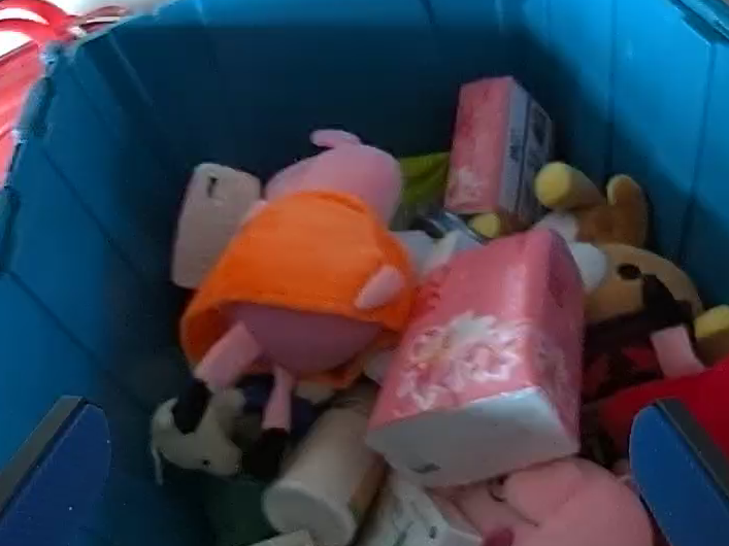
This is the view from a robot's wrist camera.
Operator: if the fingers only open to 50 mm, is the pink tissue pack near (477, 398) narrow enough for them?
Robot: No.
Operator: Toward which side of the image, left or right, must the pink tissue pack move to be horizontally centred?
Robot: Left.
